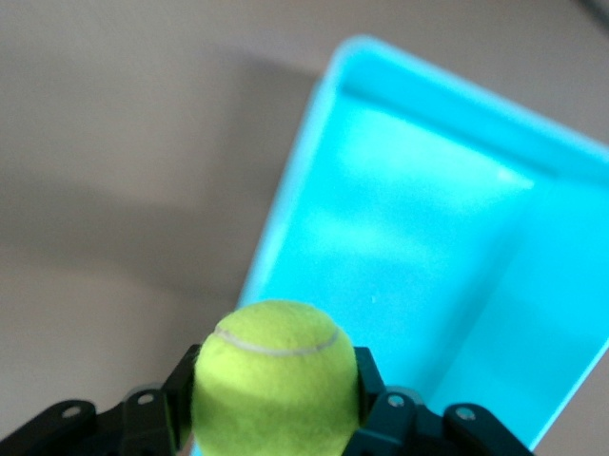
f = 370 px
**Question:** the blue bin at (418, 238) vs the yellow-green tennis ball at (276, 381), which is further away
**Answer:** blue bin

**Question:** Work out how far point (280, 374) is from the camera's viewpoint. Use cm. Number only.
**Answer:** 12.0

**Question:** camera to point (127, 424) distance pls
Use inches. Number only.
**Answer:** 4.0

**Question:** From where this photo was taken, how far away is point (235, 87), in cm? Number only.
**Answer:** 25.1

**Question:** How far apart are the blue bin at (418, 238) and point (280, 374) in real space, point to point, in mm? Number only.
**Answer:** 223

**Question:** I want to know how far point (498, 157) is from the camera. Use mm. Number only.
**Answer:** 299

